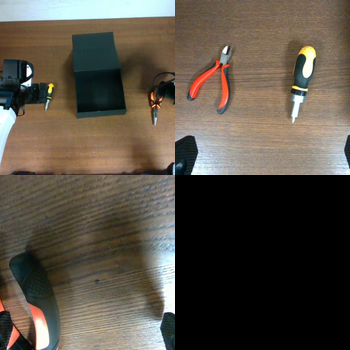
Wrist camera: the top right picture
The yellow-and-black screwdriver @ [302, 77] is on the left or the right of the end effector? Answer: Right.
tcp to the yellow-and-black screwdriver @ [302, 77] along the approach axis, how far Answer: 144 mm.
